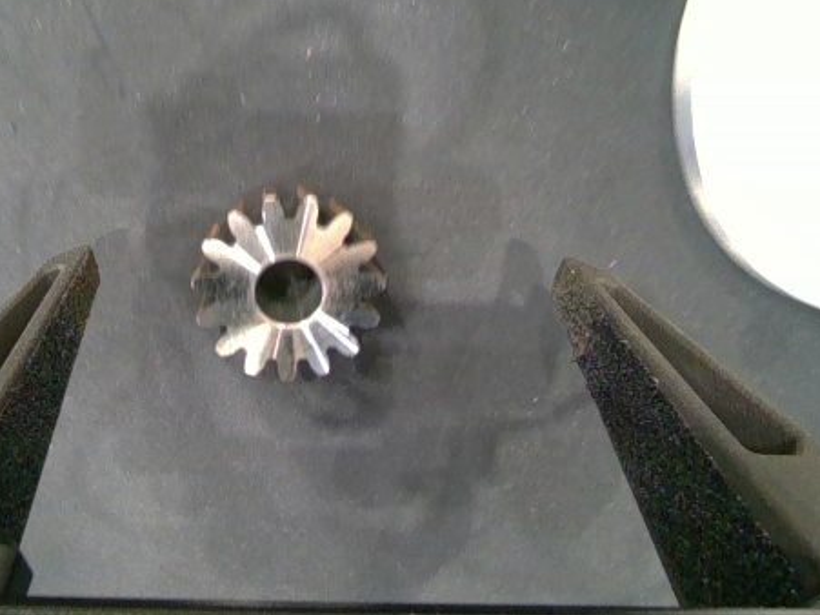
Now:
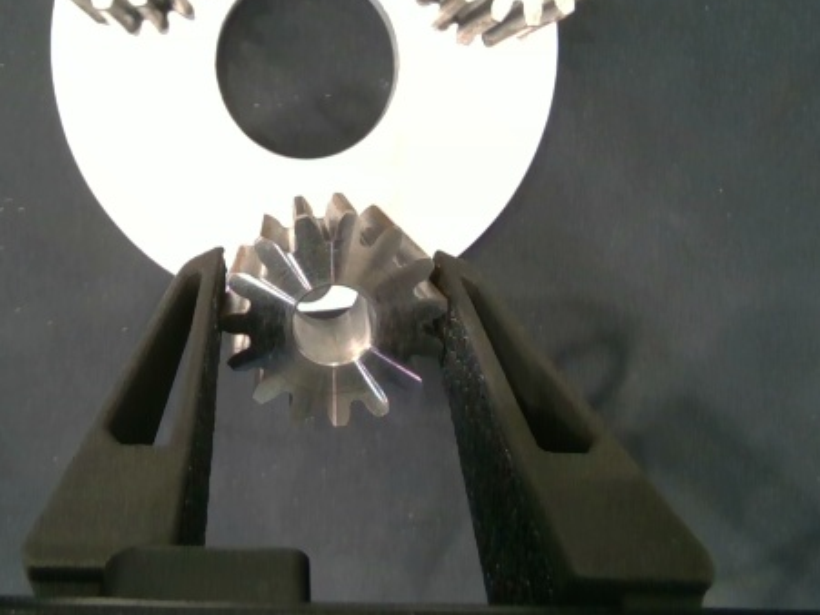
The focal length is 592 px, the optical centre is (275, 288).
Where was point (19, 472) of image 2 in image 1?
[417, 378]
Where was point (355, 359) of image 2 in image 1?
moved
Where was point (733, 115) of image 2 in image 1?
out of view
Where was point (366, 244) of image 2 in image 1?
moved
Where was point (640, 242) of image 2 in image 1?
out of view
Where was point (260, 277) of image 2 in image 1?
moved
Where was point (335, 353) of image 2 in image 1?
moved
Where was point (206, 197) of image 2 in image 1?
[792, 148]
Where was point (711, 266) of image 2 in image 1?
out of view
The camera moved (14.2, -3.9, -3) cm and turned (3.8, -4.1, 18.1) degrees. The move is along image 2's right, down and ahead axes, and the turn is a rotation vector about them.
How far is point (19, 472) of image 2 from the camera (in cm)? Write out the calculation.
In image 1: (417, 378)
Lens distortion: small
Without the rotation = (417, 378) rotated by (-3.8, 4.1, -18.1) degrees = (492, 363)
Disparity in x = 492 - 19 = 473 px
Pixels from centre = 492 - 275 = 217 px
Depth = (focal length * move right - pixels from centre * move ahead) / disparity = (592 * 14.2 - 217 * (-3)) / 473 = (8406.4 - (-651)) / 473 = 9057.4 / 473 = 19.1 cm
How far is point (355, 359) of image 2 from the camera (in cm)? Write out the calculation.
In image 1: it moved, so can't triangulate
Estimated depth: about 10.9 cm
